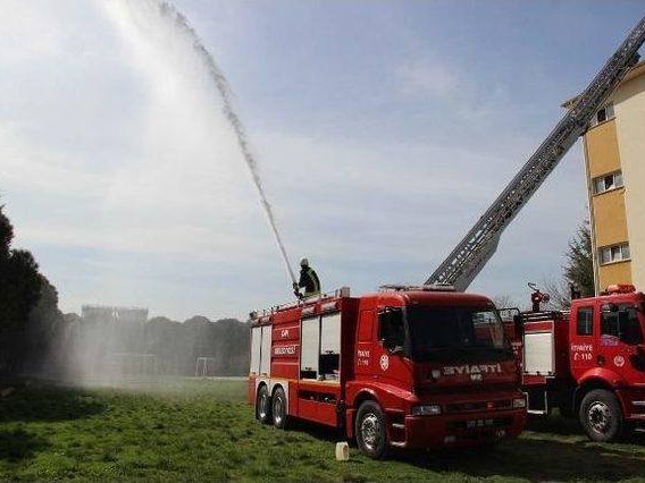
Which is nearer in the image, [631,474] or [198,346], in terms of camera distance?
[631,474]

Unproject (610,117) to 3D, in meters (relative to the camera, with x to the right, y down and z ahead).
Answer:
(11.58, -5.00, 24.76)

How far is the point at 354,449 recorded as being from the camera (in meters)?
11.2

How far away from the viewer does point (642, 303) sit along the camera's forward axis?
1158 centimetres

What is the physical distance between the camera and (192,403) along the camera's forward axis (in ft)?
67.3

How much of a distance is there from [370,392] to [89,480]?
15.0ft

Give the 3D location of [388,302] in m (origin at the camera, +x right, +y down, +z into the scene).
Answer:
(1.16, 1.06, 10.75)

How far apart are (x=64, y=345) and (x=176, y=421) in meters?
54.0

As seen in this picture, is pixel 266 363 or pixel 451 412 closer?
pixel 451 412

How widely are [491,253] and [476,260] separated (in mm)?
583

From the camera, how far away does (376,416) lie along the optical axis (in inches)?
405

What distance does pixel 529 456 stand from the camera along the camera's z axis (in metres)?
10.6

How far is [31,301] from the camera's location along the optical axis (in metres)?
37.1

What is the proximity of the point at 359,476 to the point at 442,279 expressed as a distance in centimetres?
876

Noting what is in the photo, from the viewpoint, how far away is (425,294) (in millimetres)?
10527

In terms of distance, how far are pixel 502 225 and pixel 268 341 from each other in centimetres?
709

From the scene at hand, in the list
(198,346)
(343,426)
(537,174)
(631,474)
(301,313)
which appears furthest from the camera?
(198,346)

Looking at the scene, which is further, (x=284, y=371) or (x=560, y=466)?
(x=284, y=371)

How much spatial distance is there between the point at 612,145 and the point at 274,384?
1745cm

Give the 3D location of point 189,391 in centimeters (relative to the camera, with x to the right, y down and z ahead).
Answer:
(-613, 691, 2822)

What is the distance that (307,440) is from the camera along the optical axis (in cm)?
1242

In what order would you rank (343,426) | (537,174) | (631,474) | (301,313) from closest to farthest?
(631,474)
(343,426)
(301,313)
(537,174)

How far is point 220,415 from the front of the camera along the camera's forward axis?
16698 millimetres
